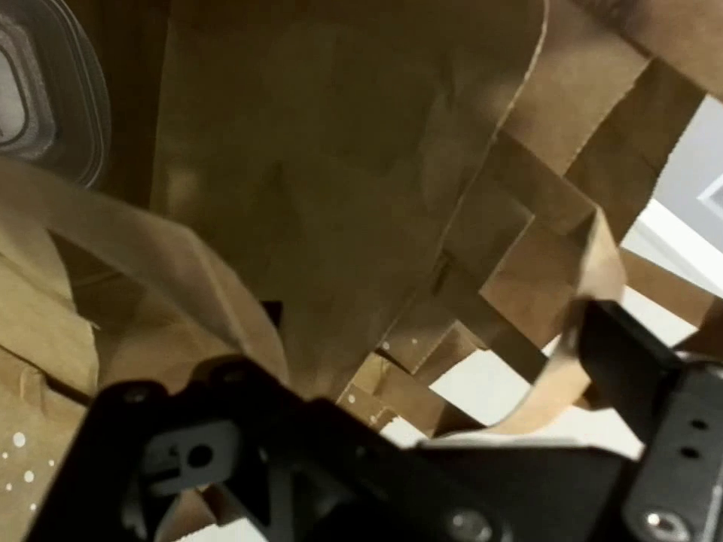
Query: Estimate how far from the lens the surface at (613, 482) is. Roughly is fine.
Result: 0.09 m.
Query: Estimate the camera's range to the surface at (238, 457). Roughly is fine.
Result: 0.12 m.
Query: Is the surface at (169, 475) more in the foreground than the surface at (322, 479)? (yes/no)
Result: No.
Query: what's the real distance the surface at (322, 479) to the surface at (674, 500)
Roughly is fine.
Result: 0.05 m.
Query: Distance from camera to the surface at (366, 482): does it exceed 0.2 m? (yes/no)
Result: No.
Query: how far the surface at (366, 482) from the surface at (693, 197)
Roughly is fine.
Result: 1.28 m.
